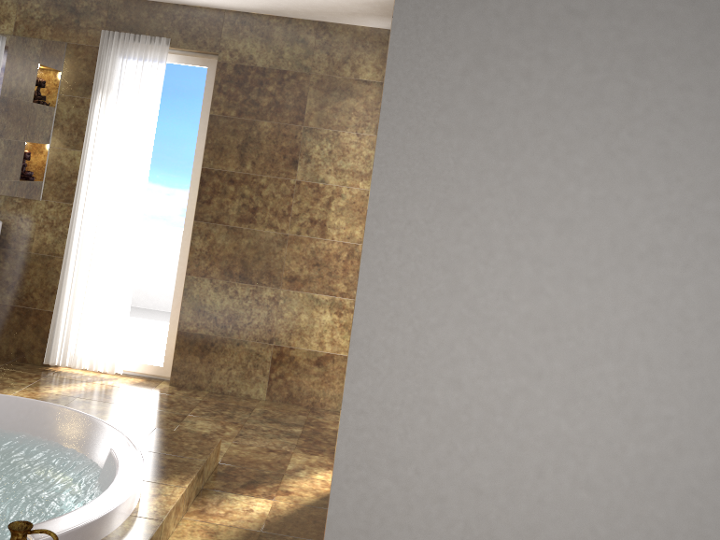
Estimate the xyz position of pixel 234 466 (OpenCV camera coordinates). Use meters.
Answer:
(-0.62, 0.95, 4.25)

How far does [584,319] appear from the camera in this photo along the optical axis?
4.83 ft

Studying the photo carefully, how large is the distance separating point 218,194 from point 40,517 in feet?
8.29

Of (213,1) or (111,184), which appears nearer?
(213,1)

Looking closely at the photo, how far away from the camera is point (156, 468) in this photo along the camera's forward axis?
374 centimetres

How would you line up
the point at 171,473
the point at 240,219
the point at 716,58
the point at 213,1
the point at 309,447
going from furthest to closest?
the point at 240,219, the point at 213,1, the point at 309,447, the point at 171,473, the point at 716,58

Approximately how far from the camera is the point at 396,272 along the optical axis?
1.48 meters

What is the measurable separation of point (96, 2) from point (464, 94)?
179 inches

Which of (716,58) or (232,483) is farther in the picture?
(232,483)

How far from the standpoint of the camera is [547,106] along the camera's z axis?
1.44 meters

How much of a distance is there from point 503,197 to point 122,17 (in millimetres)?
4499

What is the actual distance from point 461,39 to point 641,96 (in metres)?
0.34

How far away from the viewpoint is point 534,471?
4.94ft

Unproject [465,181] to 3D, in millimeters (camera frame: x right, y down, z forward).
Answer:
(191, -159, 1459)

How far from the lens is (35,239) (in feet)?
17.8

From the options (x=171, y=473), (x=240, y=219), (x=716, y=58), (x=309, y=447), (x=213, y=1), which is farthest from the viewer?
(x=240, y=219)

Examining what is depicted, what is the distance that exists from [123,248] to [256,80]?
141 cm

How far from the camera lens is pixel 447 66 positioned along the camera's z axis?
1439 millimetres

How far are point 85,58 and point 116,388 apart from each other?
2.16m

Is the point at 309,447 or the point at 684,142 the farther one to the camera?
the point at 309,447

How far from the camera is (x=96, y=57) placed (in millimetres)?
5279

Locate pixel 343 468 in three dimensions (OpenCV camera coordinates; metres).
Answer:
(-0.03, 0.34, 1.52)

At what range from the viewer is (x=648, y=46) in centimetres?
142
